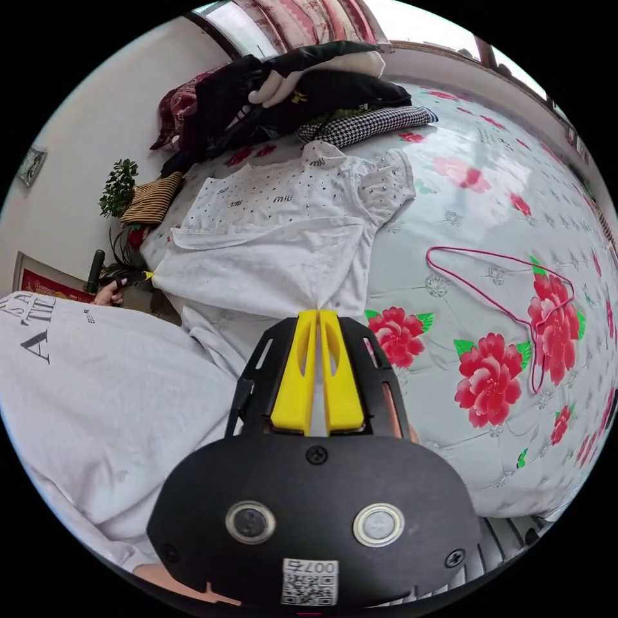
**What's the z-distance of the spot at pixel [220, 324] from the camera?
A: 0.569 m
B: 0.274 m
C: 1.178 m**
B

**What's the z-distance of the spot at pixel [338, 329] from the camera?
A: 0.462 m
B: 0.047 m
C: 0.100 m
D: 0.215 m**
C

**What's the z-distance of the spot at pixel [461, 351] from the camera?
A: 0.247 m
B: 0.167 m**
B

**What's the z-distance of the spot at pixel [339, 159] from the camera?
A: 0.174 m
B: 0.280 m**
B

**What's the z-distance of the spot at pixel [460, 398] from the camera?
A: 0.153 m
B: 0.103 m**
A

**What's the z-distance of the spot at pixel [271, 183] from the camera?
A: 0.153 m
B: 0.071 m
C: 0.334 m
D: 0.727 m**
C

**How far does the spot at pixel [280, 215] lie from the point of view of this shot?
A: 0.684 m
B: 0.449 m
C: 0.295 m
D: 0.194 m**
C

